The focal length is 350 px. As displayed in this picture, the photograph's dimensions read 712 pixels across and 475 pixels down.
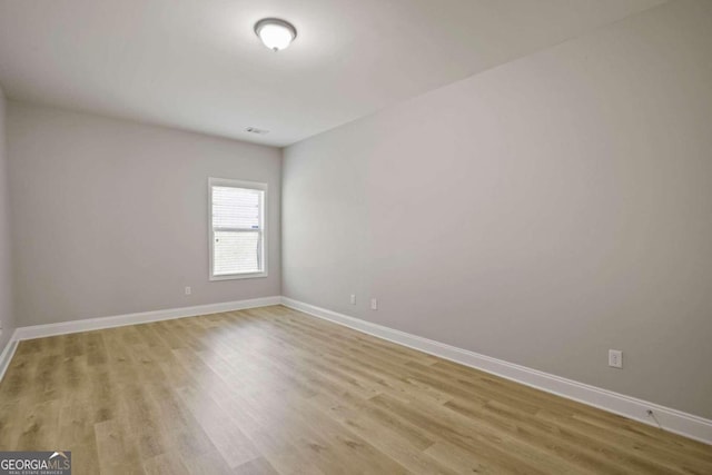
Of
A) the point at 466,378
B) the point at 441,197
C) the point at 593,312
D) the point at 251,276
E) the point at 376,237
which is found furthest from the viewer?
the point at 251,276

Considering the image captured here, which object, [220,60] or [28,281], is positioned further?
[28,281]

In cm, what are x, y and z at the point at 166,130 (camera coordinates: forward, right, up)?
(475, -260, 147)

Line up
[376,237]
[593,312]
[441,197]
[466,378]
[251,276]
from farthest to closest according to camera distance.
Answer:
[251,276] → [376,237] → [441,197] → [466,378] → [593,312]

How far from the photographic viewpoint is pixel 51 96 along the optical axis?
3645mm

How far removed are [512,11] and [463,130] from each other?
1086 mm

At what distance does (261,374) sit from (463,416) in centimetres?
164

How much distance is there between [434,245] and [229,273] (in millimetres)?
3376

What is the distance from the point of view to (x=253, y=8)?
87.4 inches

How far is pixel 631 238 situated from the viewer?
2.29 meters

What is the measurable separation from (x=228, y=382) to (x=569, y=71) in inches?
139

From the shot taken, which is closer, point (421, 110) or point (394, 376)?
point (394, 376)

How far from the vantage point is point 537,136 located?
273cm

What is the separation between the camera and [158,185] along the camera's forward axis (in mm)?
4707

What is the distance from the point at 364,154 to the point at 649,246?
2.93 m

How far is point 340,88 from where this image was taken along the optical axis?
343 cm

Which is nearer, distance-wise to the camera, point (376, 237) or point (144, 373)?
point (144, 373)

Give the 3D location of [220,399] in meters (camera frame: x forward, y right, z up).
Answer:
(2.48, -0.97, -1.16)

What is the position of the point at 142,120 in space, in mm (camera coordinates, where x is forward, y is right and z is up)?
(4438, -2731, 1497)

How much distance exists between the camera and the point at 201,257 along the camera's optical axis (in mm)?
5090

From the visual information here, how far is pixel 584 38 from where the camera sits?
247 cm

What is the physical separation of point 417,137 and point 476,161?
0.77 meters

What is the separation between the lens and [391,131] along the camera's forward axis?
3924mm
